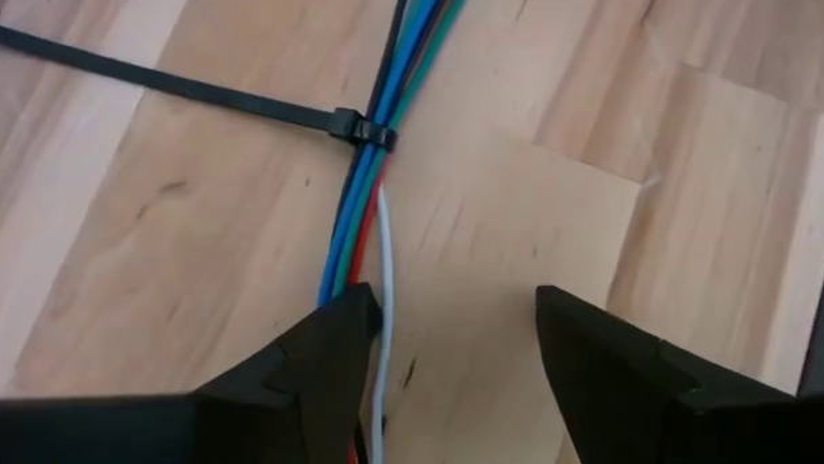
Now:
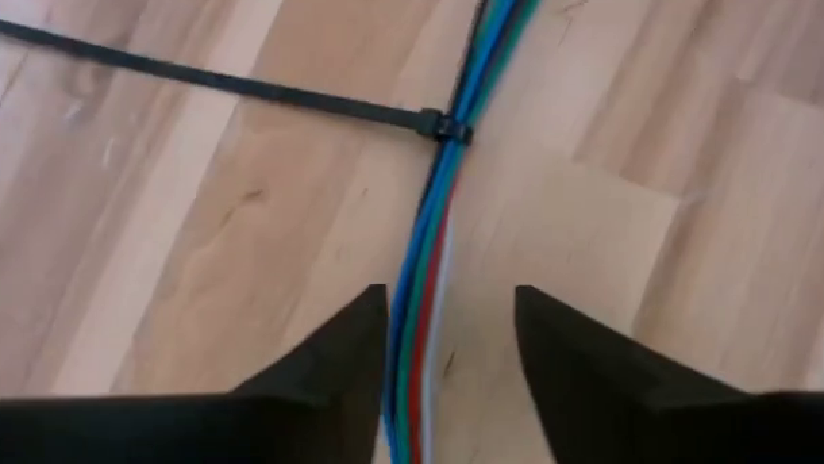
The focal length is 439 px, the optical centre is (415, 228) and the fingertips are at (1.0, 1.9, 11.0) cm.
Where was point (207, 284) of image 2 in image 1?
[120, 288]
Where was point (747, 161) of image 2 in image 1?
[702, 146]
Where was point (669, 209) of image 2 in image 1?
[631, 194]
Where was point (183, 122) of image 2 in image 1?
[75, 108]
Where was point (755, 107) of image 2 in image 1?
[705, 92]
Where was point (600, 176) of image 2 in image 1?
[560, 161]
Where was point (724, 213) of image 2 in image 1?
[684, 198]
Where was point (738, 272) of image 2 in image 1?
[700, 259]
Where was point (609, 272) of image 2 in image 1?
[575, 263]
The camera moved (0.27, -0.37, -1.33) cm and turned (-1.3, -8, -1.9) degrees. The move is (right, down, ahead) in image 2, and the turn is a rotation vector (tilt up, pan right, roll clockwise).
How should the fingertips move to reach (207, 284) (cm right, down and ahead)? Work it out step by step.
Match in image 1: (120, 288)
Lens distortion: small, but the shift is too small to rely on once the turn is undone
Depth by eye ≈ 12.9 cm
Right of the camera = (x − centre x) × depth ÷ focal length = (207 − 415) × 12.9 ÷ 439 = -6.1 cm
Down from the camera = (y − centre y) × depth ÷ focal length = (284 − 228) × 12.9 ÷ 439 = 1.6 cm
Offset = (right, down, depth) − fingertips = (-6.1, 1.6, 12.9) − (1.0, 1.9, 11.0) = (-7.1, -0.3, 1.9) cm
Would closing now pinch that exact spot? no
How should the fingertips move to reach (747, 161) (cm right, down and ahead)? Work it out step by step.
Match in image 1: (702, 146)
Lens distortion: small
Corrected for the turn = (702, 146) rotated by (1.3, 8, 1.9) degrees = (804, 138)
Shift in x = 804 − 747 = 57 px
Pixels from centre = 804 − 415 = 389 px
Depth = (focal length × move right − pixels from centre × move ahead) ÷ shift = (439 × 0.27 − 389 × (-1.33)) ÷ 57 = (118.53 − (-517.37)) ÷ 57 = 635.9 ÷ 57 = 11.2 cm
Right of the camera = (x − centre x) × depth ÷ focal length = (747 − 415) × 11.2 ÷ 439 = 8.5 cm
Down from the camera = (y − centre y) × depth ÷ focal length = (161 − 228) × 11.2 ÷ 439 = -1.7 cm
Offset = (right, down, depth) − fingertips = (8.5, -1.7, 11.2) − (1.0, 1.9, 11.0) = (7.5, -3.6, 0.2) cm
Would closing now pinch that exact spot? no
